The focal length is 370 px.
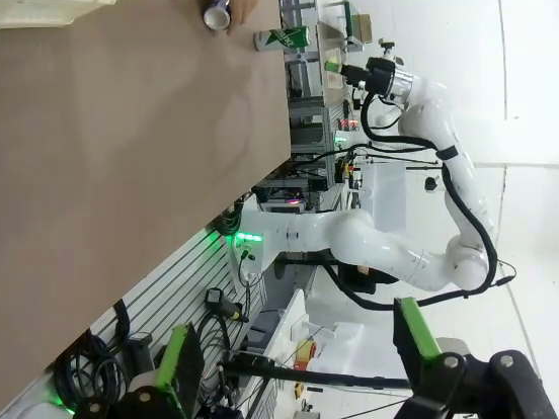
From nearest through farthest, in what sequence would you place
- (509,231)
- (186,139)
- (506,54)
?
(186,139)
(506,54)
(509,231)

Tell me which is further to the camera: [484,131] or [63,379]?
[484,131]

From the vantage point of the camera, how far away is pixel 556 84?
3113mm

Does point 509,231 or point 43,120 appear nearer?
point 43,120

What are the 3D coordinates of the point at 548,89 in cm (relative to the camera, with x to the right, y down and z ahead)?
(301.0, -134.5, 317.8)

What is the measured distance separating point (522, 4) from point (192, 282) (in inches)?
171.08

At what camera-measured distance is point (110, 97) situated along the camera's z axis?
1.364 feet

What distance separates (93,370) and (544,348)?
3243 millimetres

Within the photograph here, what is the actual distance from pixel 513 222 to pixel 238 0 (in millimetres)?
4334

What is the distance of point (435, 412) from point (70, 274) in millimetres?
400

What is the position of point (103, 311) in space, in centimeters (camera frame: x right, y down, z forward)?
(-22.1, 12.8, 41.4)

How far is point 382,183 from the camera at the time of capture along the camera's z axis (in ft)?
10.51

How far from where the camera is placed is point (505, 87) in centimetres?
340.1

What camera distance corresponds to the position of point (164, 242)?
1.784 feet

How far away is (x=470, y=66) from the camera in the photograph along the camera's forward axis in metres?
3.50

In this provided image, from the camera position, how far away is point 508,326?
2.76 meters

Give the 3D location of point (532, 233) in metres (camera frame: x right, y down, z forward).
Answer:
(3.056, 0.295, 3.711)

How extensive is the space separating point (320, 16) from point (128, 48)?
2.38 metres

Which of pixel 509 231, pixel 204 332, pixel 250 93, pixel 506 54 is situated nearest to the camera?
pixel 250 93

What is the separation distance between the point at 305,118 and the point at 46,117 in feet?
9.62

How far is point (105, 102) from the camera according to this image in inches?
16.07

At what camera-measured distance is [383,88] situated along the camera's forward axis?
843 mm
